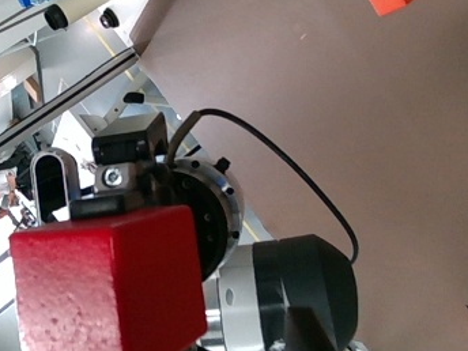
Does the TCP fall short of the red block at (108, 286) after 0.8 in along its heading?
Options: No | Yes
No
